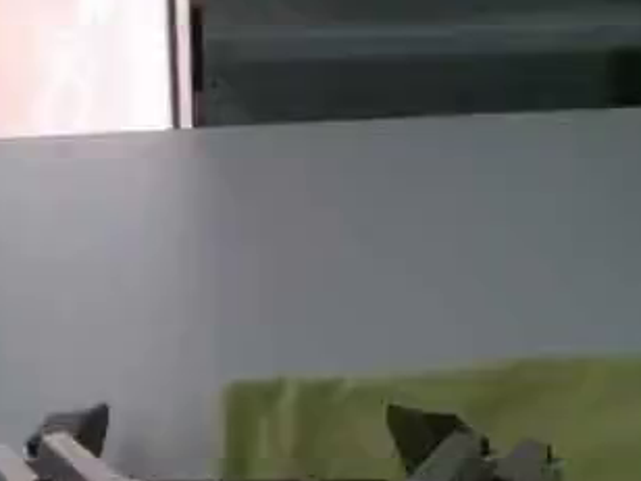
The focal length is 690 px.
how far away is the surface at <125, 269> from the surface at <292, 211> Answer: Approx. 10.3 cm.
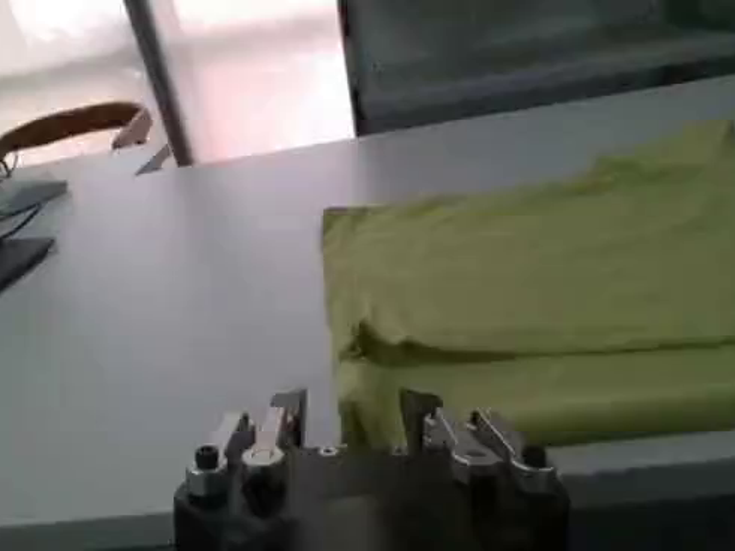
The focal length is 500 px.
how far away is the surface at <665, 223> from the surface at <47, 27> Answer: Approx. 202.0 cm.
